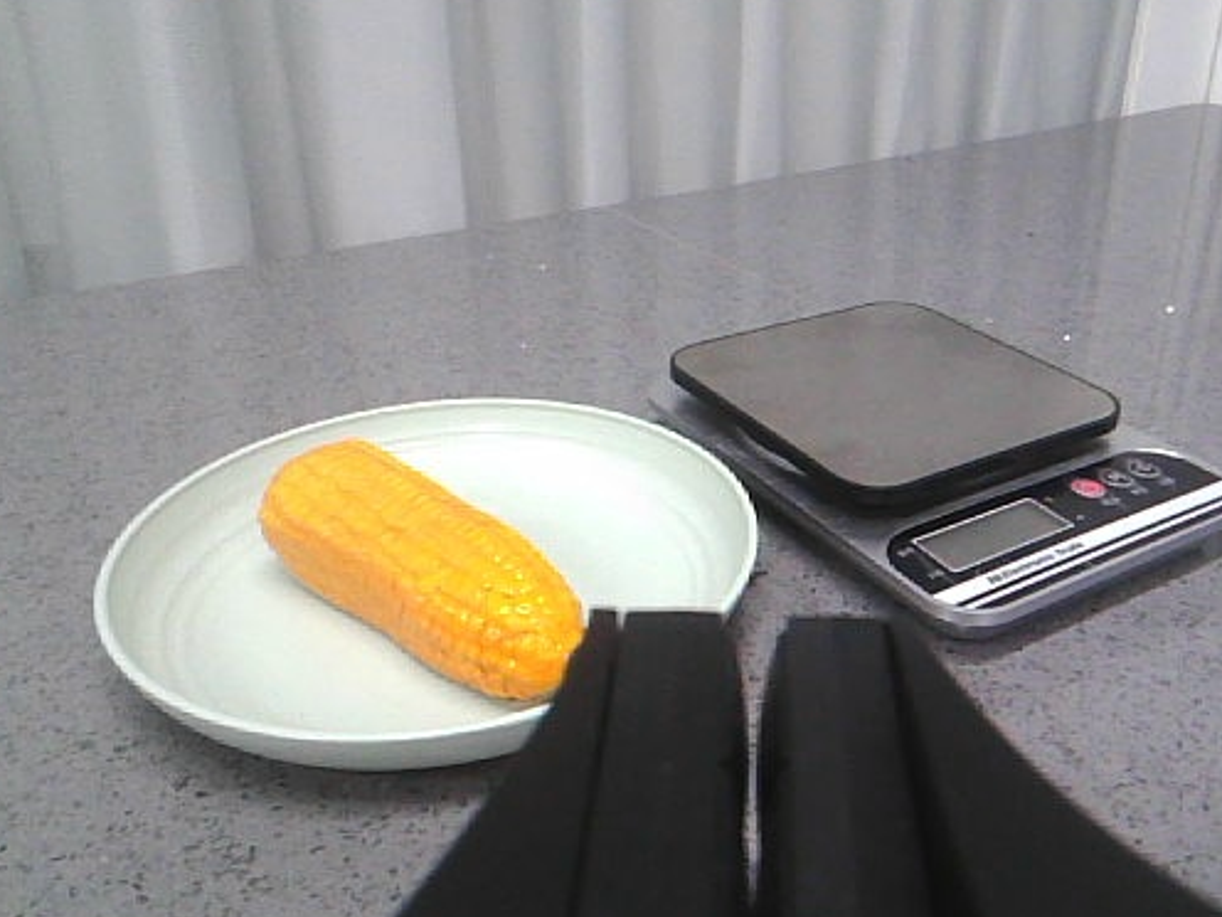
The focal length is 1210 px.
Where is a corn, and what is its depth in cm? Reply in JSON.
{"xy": [388, 543], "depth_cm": 35.5}
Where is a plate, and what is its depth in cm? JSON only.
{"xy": [634, 511], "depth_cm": 42.7}
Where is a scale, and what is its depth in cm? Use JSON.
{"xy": [979, 481], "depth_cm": 42.0}
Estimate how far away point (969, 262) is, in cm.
72.1
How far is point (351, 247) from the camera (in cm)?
74.7
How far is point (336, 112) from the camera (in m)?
0.724
